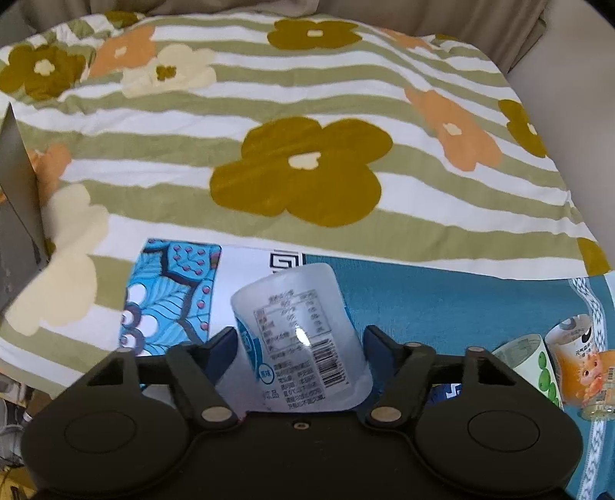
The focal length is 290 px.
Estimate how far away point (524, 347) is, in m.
0.157
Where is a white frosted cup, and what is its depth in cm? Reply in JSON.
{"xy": [303, 339], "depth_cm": 12.2}
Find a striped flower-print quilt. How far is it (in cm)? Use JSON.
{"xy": [308, 154], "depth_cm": 44.8}
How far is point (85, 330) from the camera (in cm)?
32.3
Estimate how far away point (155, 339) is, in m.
0.167
